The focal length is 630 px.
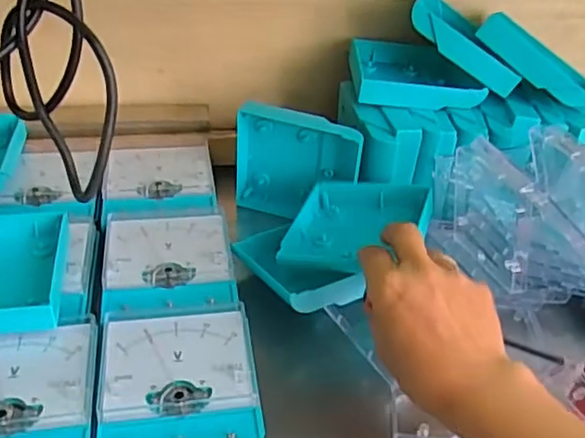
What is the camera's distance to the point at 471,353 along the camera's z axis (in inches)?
13.58

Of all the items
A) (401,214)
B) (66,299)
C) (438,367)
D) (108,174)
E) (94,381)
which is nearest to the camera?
(438,367)

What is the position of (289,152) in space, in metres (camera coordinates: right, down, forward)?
(-0.003, -0.062, 0.579)

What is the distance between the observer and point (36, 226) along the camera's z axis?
487mm

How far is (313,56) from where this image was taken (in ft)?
2.154

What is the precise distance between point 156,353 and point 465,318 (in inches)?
7.94

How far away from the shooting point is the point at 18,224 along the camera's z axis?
48.8cm

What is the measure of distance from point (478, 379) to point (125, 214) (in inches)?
12.75

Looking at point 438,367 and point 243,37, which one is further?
point 243,37

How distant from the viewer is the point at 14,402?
382mm

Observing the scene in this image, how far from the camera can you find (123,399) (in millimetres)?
389

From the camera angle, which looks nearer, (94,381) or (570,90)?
(94,381)

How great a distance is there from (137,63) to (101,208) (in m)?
0.176

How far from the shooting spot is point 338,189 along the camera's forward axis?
0.556m

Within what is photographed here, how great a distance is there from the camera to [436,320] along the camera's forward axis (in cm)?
36.0

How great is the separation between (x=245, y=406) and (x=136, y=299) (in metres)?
0.123

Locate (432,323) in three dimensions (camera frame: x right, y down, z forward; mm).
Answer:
(80, 60, 359)

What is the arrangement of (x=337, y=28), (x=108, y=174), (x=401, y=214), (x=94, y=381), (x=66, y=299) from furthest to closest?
(x=337, y=28)
(x=108, y=174)
(x=401, y=214)
(x=66, y=299)
(x=94, y=381)

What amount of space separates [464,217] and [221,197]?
0.743 ft

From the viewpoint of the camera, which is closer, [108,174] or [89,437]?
[89,437]

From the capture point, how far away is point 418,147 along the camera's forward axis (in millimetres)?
537

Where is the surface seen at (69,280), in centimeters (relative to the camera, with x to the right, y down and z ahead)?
(-16.5, 4.5, 46.2)

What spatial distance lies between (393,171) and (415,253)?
0.166 metres
